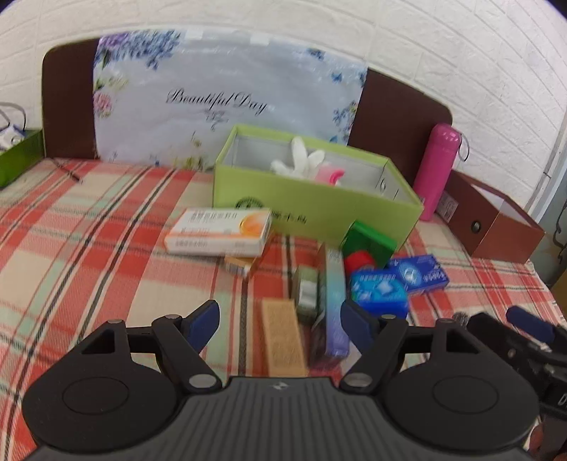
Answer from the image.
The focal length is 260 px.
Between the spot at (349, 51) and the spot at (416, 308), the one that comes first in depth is the spot at (416, 308).
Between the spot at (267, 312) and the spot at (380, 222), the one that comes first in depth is the spot at (267, 312).
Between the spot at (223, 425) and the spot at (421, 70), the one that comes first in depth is the spot at (223, 425).
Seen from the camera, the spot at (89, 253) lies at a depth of 26 centimeters.
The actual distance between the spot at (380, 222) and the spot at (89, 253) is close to 38 centimeters.
